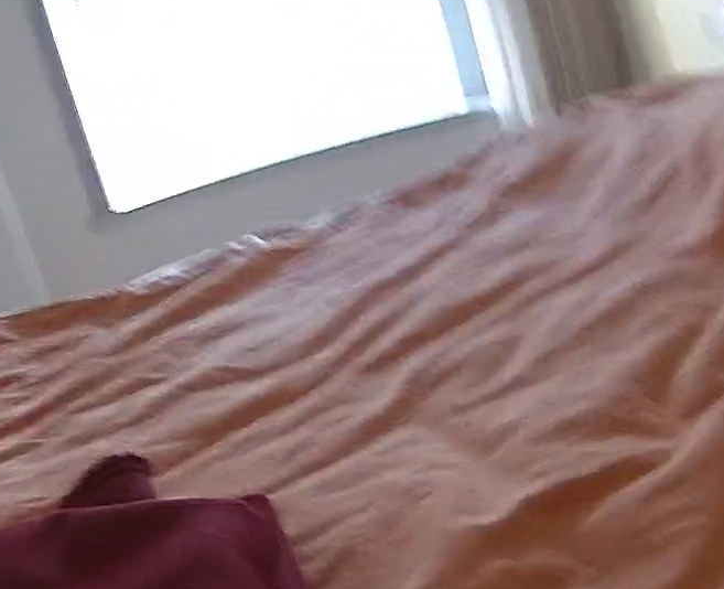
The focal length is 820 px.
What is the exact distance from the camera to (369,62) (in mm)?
3085

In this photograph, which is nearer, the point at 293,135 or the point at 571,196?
the point at 571,196

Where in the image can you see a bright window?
[254, 12]

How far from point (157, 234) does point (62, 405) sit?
232.0 centimetres

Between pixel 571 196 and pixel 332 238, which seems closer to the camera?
pixel 571 196

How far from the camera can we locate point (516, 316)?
0.482 metres

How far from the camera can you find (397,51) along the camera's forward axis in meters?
3.102

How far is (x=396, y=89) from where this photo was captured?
3.119 meters

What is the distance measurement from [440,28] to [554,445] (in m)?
3.026

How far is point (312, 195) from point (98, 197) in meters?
0.743

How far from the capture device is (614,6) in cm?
271.7

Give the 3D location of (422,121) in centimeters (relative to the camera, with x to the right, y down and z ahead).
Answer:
(21.6, -62.2, 288.5)

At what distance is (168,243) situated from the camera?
9.211 feet

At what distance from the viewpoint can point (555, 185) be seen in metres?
0.725

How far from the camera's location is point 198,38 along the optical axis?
294.0 centimetres

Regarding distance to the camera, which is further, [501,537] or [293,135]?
[293,135]

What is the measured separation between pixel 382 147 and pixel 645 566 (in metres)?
2.712

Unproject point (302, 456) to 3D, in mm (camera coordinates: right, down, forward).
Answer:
(-28, 77, 385)
